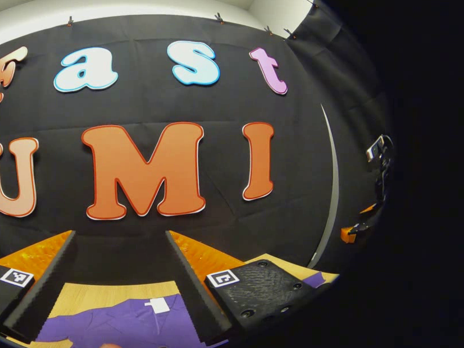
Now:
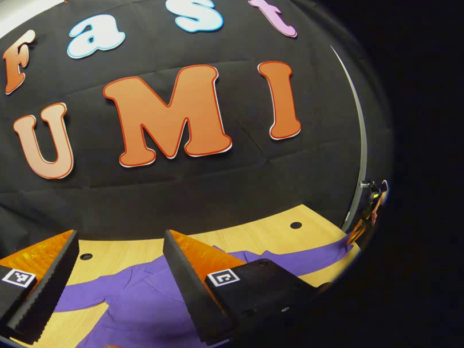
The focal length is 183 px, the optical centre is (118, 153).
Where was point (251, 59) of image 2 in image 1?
[237, 120]
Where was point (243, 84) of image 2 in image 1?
[225, 146]
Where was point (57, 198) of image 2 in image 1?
[13, 235]
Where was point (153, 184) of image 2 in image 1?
[118, 238]
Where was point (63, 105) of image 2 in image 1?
[35, 141]
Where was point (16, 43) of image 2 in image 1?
[5, 58]
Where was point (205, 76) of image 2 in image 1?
[190, 136]
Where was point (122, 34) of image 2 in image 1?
[115, 75]
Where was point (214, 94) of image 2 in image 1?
[195, 155]
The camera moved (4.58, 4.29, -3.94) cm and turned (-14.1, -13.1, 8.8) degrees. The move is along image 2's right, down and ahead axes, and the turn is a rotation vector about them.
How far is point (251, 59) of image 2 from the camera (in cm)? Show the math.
Same point in image 1: (237, 120)
Lens distortion: too large to triangulate
Depth ≈ 42.0 cm
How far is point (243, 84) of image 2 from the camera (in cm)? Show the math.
Same point in image 1: (225, 146)
Lens distortion: too large to triangulate
Depth ≈ 45.5 cm
